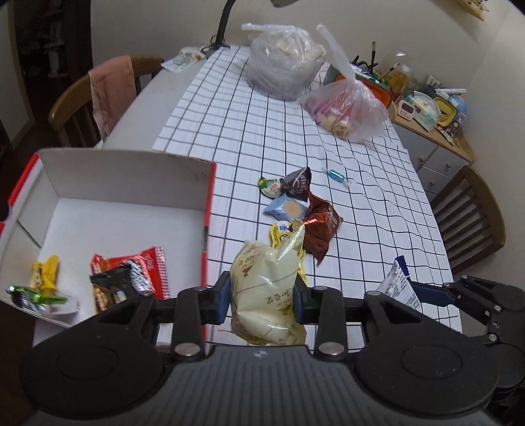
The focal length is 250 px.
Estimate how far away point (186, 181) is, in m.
0.32
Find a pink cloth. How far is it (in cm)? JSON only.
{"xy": [114, 92], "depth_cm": 58.9}
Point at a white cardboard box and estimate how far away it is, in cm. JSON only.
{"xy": [79, 203], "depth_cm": 32.6}
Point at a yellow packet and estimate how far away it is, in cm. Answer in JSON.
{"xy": [279, 229], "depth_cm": 38.4}
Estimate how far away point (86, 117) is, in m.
0.56
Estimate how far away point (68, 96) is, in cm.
44.5
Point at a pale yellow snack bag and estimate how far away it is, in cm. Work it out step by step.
Location: (263, 272)
Edges: (231, 282), (294, 282)
Span in the image = 294 - 231 = 63 px
Real span ~ 3.4 cm
Depth = focal length * real span / span in the image = 250 * 3.4 / 63 = 13.5 cm
